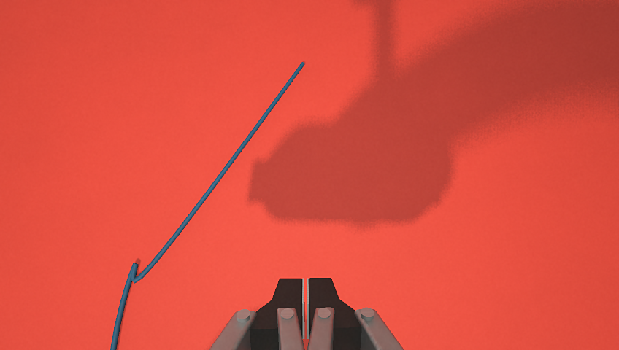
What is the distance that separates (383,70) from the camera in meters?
0.231

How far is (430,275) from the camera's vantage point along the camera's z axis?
0.178m

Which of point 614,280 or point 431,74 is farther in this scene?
point 431,74

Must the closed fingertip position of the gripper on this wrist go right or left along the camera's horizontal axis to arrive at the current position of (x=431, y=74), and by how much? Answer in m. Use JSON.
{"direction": "right", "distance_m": 0.096}

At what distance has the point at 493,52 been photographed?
23.5cm

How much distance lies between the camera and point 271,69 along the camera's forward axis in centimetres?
23.3

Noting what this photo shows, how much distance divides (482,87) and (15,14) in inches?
15.58

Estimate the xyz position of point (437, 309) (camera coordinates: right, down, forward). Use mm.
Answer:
(74, 78, 171)

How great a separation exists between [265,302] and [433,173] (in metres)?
0.137

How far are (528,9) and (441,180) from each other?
0.592ft

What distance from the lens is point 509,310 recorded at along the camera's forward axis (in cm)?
17.0

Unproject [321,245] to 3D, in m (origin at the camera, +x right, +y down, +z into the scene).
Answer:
(0.008, 0.044, 0.185)

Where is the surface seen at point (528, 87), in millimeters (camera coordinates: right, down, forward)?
(165, -66, 223)

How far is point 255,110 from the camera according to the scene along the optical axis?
220 millimetres

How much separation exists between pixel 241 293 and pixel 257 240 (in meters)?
0.032

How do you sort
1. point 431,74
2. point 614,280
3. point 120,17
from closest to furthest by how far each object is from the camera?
point 614,280 → point 431,74 → point 120,17

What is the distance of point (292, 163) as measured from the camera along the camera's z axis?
0.671ft

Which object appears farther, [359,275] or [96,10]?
[96,10]

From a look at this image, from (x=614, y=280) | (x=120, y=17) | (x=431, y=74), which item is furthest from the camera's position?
(x=120, y=17)

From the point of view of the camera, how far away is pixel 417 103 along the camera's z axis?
0.720ft

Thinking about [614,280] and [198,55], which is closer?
[614,280]

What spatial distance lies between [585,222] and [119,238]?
0.971 feet

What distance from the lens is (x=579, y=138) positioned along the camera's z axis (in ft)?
0.681

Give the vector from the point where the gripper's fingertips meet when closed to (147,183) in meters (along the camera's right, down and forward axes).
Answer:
(-0.109, -0.046, 0.074)

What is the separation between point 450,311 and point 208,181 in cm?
17.0

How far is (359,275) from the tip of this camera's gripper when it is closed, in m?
0.061
